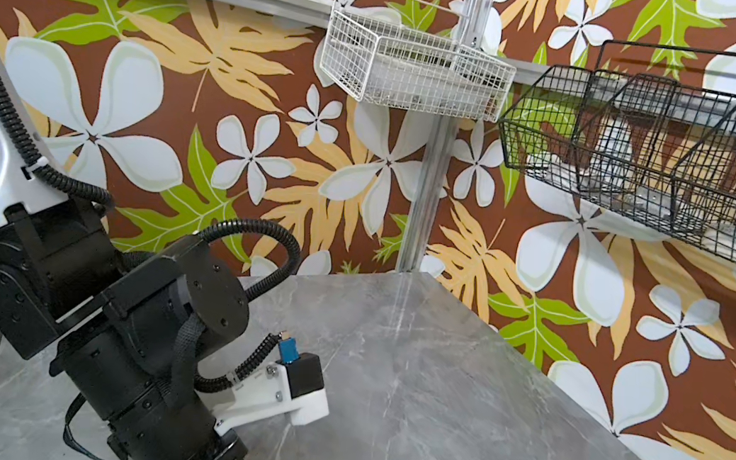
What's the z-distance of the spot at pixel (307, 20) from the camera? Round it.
About 71 cm from the camera.
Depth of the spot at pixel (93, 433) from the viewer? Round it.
Roughly 44 cm from the viewpoint.
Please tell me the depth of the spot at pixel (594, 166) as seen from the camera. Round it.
63 cm, roughly.
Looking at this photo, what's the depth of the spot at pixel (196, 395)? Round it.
Close to 32 cm.
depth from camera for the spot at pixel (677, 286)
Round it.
Looks like 60 cm.
